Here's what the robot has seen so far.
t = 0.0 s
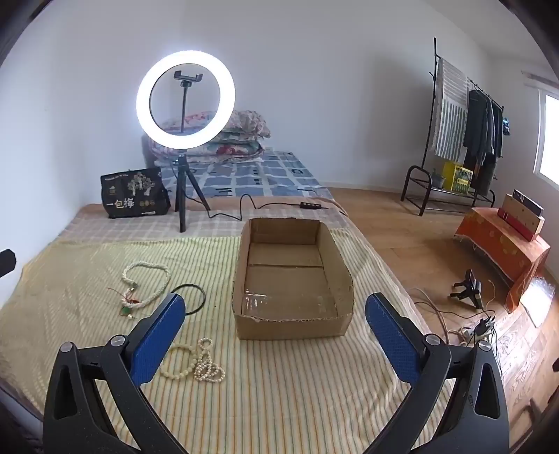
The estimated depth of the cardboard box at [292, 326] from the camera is twenty-five centimetres.
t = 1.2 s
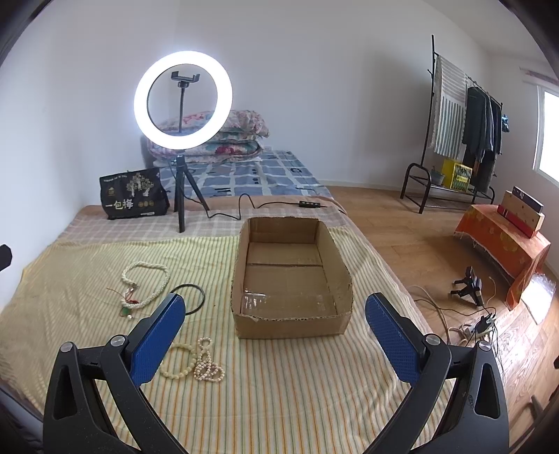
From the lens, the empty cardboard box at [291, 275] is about forty centimetres away.
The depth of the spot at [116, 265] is thirty-eight centimetres.
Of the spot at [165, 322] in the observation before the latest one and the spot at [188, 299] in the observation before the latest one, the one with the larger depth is the spot at [188, 299] in the observation before the latest one.
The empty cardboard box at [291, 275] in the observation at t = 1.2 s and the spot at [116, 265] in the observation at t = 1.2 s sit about thirty-nine centimetres from each other.
